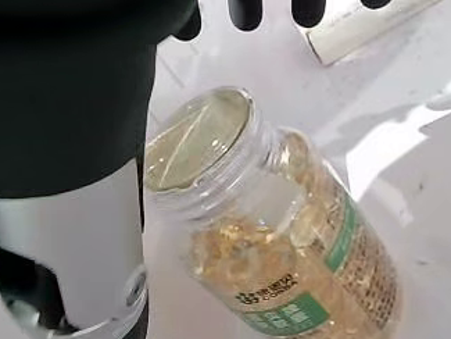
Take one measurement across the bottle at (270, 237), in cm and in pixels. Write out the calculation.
Real size ≈ 4.9 cm
Opposite edges: (208, 288), (339, 182)
Size in the image = sqrt((339 - 208)^2 + (288 - 182)^2) = 169 px
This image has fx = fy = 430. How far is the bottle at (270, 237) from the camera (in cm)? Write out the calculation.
Depth = focal length * real size / size in the image = 430 * 4.9 / 169 = 12.5 cm
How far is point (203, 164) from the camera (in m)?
0.11
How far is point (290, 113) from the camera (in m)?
0.27
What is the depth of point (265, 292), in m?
0.12
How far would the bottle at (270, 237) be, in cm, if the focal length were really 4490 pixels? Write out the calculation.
Depth = focal length * real size / size in the image = 4490 * 4.9 / 169 = 130.2 cm
